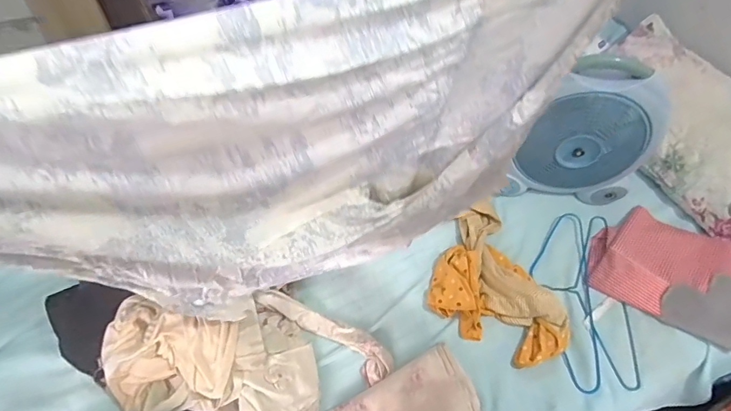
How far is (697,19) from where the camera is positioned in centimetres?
100.5

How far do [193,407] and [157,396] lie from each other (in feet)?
0.275

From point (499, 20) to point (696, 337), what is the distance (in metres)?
0.870

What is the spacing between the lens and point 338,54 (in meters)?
0.289

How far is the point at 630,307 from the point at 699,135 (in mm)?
449

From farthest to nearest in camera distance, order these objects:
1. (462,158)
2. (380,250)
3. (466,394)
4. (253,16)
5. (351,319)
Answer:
1. (351,319)
2. (466,394)
3. (380,250)
4. (462,158)
5. (253,16)

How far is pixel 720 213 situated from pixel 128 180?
3.678ft

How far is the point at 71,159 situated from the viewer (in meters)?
0.327

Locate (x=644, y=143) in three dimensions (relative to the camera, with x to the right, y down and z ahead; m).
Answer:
(0.567, -0.125, 0.822)

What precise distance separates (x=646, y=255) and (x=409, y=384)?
59.6cm

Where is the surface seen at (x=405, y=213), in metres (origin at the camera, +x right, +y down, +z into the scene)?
(0.048, 0.010, 0.495)

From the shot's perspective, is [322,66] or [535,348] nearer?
[322,66]

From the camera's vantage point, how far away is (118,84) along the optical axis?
0.274 metres

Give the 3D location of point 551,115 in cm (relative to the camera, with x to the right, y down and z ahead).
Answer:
(39.4, -19.0, 87.7)

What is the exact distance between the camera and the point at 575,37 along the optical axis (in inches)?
13.46

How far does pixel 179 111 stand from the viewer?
0.914 ft

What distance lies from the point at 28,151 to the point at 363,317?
2.255 ft

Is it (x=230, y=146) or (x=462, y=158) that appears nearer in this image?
(x=230, y=146)

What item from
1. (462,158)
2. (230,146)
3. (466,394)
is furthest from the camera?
(466,394)

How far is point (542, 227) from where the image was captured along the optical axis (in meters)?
0.975

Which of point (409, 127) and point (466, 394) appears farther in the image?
point (466, 394)

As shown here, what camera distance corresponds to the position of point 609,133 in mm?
836

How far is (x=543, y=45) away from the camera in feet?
1.151
